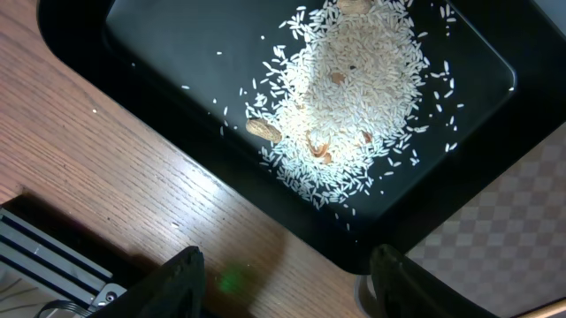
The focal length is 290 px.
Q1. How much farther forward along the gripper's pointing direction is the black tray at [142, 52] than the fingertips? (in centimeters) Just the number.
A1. 14.3

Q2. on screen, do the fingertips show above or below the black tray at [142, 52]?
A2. below

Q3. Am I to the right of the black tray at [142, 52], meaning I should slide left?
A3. yes

